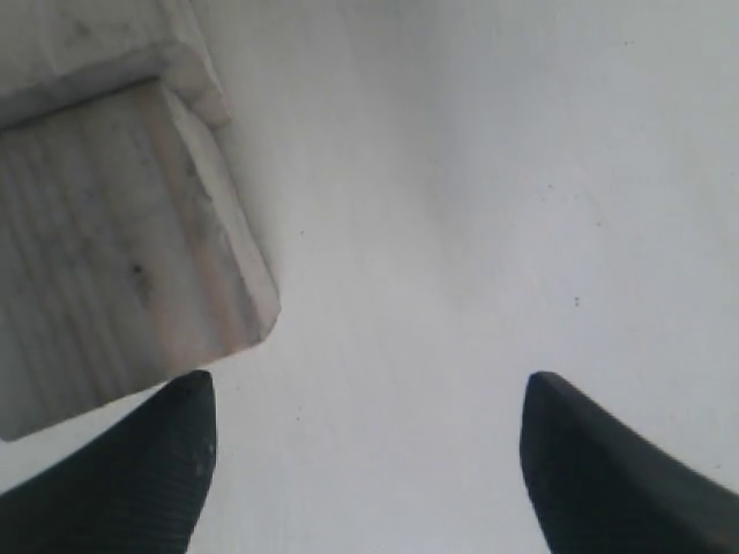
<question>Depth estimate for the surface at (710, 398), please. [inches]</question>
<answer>Approximately 6 inches.</answer>
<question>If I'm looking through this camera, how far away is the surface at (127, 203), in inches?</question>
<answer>Roughly 4 inches.</answer>
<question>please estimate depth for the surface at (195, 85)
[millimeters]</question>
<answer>The camera is 110 millimeters from the surface at (195, 85).</answer>
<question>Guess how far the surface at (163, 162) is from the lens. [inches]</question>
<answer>About 4 inches from the camera.</answer>
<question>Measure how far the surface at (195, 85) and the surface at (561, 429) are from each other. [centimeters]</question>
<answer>Straight line: 9 centimeters.</answer>
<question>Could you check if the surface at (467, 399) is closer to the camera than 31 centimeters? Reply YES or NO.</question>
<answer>YES</answer>
